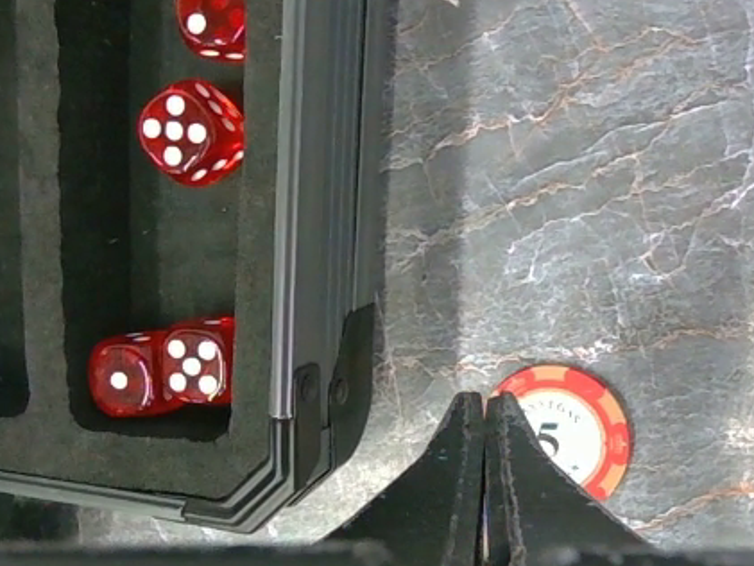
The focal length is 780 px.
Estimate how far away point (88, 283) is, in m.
0.18
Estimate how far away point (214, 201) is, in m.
0.18
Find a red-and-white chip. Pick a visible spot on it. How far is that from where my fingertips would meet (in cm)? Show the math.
Where the fingertips would meet: pixel (485, 407), depth ≈ 15.0 cm
Red-and-white chip: pixel (568, 402), depth ≈ 19.9 cm
Ahead = object depth − fingertip depth = 19.9 − 15.0 = 4.9 cm
Right of the fingertips ≈ 2.1 cm
Down from the fingertips ≈ 0.4 cm
Straight-line distance = √(ahead² + right² + down²) = √(4.9² + 2.1² + 0.4²) = 5.3 cm
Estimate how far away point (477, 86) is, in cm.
19.7
